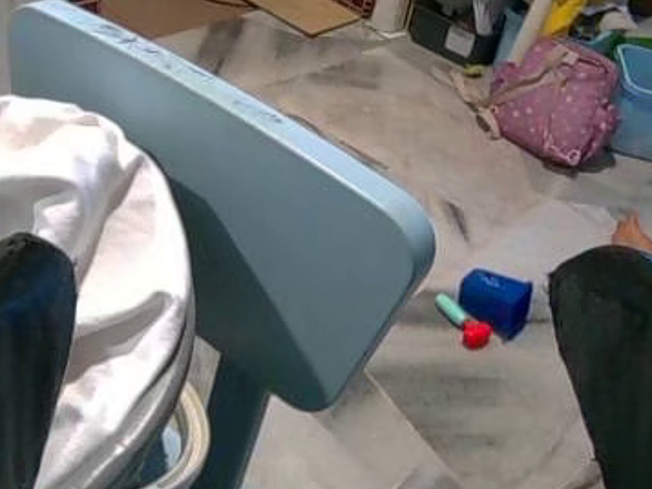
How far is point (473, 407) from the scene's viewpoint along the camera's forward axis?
1.194 metres

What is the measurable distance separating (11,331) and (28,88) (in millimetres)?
564

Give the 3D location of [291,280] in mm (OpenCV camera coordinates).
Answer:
(-24, 23, 491)

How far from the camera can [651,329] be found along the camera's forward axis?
8.3 cm

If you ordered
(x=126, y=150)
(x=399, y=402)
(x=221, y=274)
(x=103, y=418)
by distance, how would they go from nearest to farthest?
(x=103, y=418), (x=126, y=150), (x=221, y=274), (x=399, y=402)

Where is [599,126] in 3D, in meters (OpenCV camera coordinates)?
(0.587, -0.256, 1.655)

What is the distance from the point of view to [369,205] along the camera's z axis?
0.429 metres

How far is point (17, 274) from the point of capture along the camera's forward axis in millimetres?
82

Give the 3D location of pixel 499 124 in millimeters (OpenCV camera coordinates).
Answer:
(398, -279, 1758)

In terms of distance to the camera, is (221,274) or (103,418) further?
(221,274)

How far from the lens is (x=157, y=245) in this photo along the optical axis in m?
0.418

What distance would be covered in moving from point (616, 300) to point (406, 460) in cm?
106.0

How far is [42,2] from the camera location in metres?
0.556

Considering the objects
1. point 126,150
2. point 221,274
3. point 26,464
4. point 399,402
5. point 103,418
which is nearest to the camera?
point 26,464

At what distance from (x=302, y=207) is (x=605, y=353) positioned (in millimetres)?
371

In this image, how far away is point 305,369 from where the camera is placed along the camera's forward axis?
0.516m

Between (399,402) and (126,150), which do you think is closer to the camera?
(126,150)

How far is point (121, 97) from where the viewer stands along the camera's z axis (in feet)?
1.682

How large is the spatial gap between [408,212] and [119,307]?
0.170m

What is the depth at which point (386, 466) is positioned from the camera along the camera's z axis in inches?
42.80

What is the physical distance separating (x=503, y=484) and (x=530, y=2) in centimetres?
121.4
